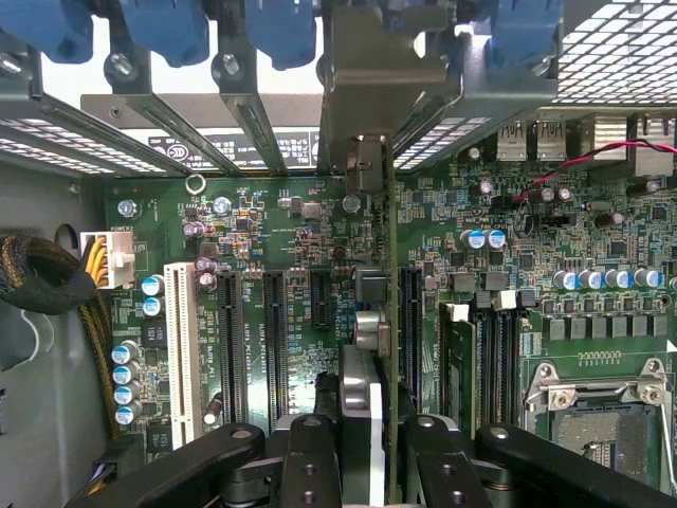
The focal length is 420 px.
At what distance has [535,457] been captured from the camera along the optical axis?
0.087 meters

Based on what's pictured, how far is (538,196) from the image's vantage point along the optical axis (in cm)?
18.7

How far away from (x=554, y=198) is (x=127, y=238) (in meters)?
0.189

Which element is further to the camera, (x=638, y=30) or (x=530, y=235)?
(x=530, y=235)

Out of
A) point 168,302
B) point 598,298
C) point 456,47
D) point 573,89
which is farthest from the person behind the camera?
point 598,298

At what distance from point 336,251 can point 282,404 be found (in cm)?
7.5

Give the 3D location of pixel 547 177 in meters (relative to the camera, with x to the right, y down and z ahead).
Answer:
(0.093, -0.036, 0.184)

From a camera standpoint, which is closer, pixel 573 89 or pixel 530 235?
pixel 573 89

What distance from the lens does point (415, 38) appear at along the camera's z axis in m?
0.077

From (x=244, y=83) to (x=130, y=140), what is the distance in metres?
0.058

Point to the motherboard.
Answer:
(285, 221)

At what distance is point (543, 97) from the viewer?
3.32 inches

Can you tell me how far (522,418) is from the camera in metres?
0.200

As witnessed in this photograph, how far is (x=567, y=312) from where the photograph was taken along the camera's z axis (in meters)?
0.199

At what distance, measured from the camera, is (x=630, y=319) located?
0.200 metres

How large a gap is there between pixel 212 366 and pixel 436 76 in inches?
6.22

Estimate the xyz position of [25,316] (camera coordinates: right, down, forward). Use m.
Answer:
(-0.103, 0.019, 0.137)

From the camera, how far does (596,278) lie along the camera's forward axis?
19.4cm

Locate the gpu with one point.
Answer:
[388,316]
